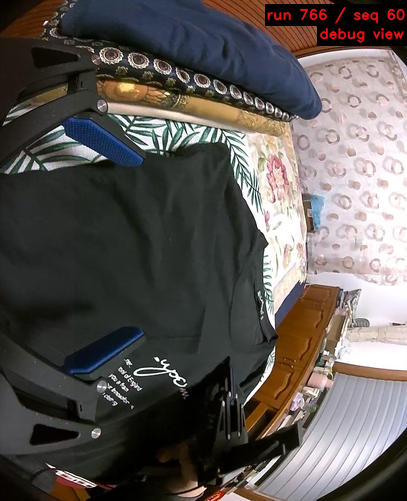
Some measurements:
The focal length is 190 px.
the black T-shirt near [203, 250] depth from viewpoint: 20.1 centimetres
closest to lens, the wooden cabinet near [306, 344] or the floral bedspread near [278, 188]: the floral bedspread
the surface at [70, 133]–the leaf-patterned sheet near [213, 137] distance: 18.4 centimetres
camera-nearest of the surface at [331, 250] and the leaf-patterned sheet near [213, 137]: the leaf-patterned sheet near [213, 137]
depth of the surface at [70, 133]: 6.3 centimetres
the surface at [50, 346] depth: 10.4 centimetres
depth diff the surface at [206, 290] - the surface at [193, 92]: 8.5 centimetres
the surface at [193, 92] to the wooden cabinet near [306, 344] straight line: 174.5 centimetres
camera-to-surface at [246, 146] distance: 25.3 centimetres
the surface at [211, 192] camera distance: 19.7 centimetres
